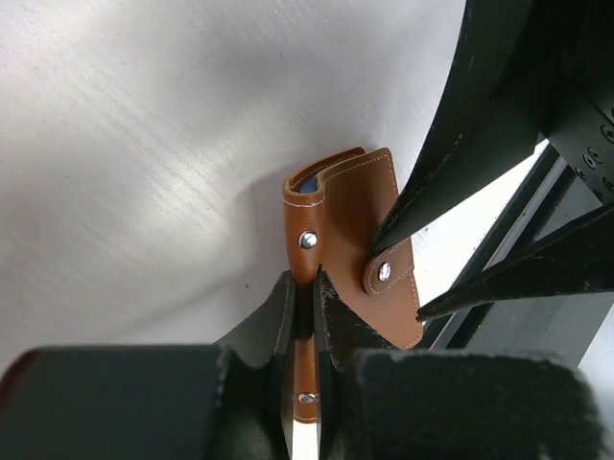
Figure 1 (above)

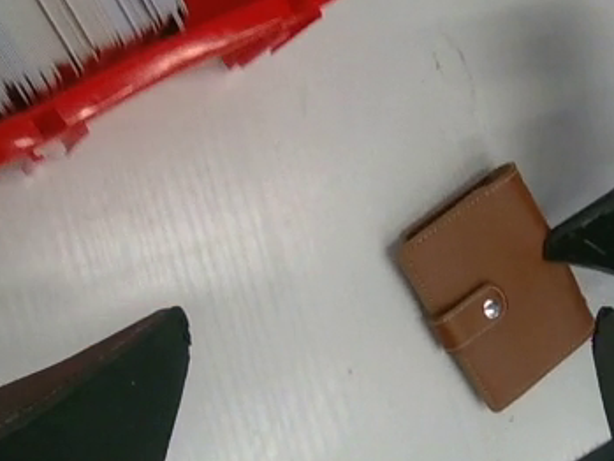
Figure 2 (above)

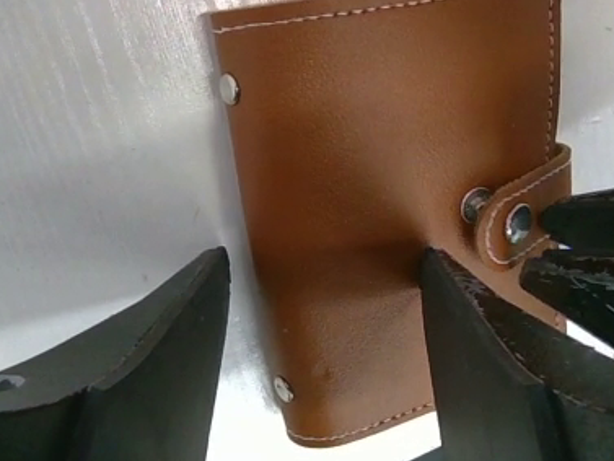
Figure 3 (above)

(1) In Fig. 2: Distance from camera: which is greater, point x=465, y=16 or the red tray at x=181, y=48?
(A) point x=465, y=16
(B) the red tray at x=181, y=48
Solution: (A) point x=465, y=16
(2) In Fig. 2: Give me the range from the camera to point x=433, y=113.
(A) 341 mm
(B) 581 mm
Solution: (A) 341 mm
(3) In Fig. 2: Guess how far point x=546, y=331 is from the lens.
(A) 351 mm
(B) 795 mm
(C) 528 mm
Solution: (A) 351 mm
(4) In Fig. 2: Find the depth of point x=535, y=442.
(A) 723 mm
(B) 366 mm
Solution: (B) 366 mm
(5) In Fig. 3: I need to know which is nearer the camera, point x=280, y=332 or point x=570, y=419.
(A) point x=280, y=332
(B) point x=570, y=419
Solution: (B) point x=570, y=419
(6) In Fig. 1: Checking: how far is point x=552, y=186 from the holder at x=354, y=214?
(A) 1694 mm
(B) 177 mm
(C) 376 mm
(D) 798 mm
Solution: (B) 177 mm
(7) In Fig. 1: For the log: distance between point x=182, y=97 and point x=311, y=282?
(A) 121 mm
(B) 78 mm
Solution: (B) 78 mm
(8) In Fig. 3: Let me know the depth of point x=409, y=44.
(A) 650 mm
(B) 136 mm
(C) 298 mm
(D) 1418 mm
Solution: (B) 136 mm
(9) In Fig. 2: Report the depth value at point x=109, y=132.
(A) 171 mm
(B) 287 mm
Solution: (B) 287 mm
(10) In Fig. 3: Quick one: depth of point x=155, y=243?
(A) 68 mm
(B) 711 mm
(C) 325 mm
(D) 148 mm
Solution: (D) 148 mm
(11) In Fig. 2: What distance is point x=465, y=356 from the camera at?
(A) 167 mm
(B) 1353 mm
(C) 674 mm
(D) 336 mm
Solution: (D) 336 mm
